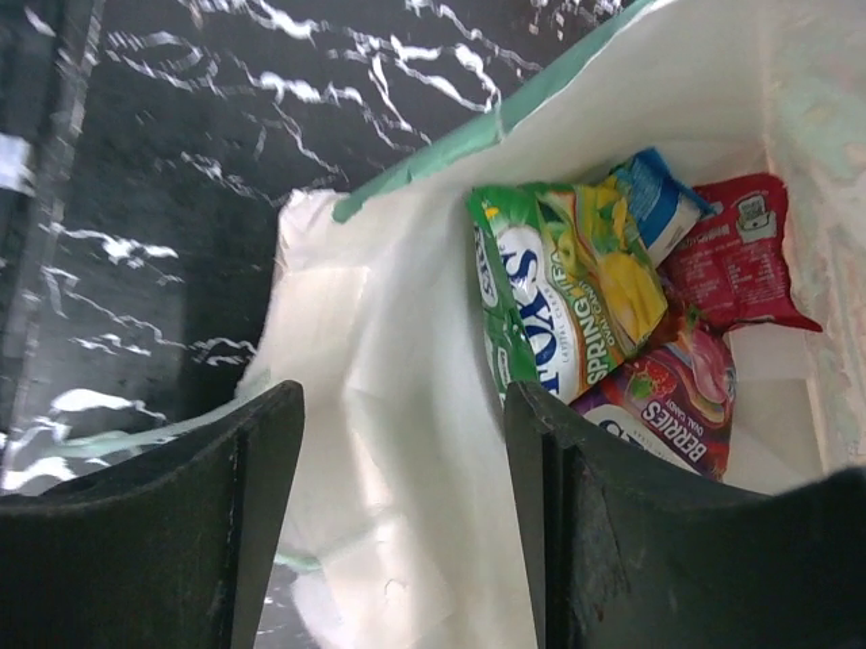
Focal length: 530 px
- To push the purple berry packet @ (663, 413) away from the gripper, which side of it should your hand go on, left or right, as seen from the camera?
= left
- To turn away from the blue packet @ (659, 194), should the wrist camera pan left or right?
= left
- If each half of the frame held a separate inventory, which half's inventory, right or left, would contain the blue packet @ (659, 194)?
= right
